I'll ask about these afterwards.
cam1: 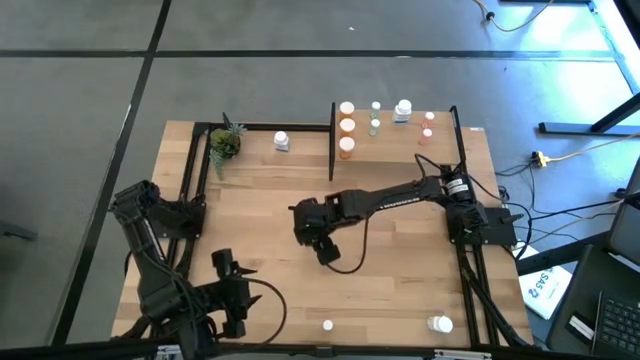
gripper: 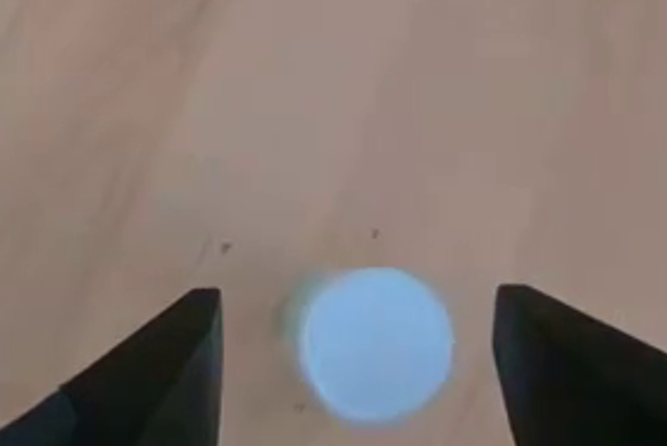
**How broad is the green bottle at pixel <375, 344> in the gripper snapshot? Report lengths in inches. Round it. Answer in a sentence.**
The span of the green bottle at pixel <375, 344> in the gripper snapshot from edge to edge is 1 inch.

